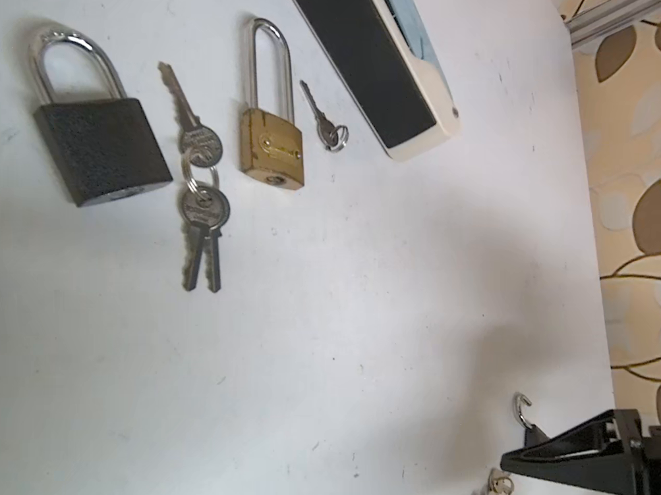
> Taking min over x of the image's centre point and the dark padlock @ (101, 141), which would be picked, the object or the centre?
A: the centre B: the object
B
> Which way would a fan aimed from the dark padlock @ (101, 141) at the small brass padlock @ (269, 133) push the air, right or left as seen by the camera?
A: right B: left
A
